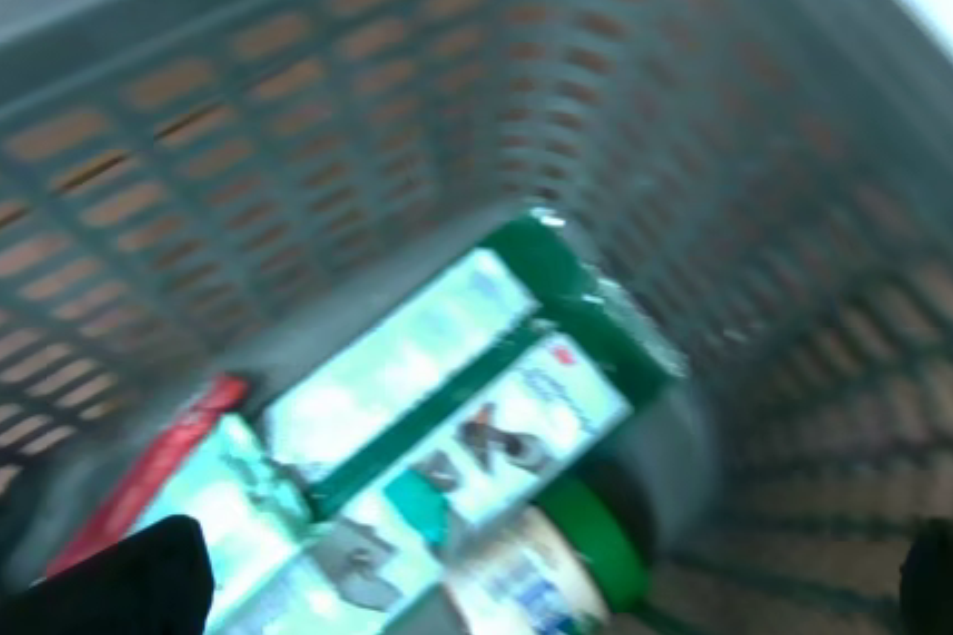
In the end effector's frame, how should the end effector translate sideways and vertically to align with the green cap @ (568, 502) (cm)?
right by 0.9 cm, then down by 17.6 cm
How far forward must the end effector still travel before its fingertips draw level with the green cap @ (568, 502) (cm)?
~20.9 cm
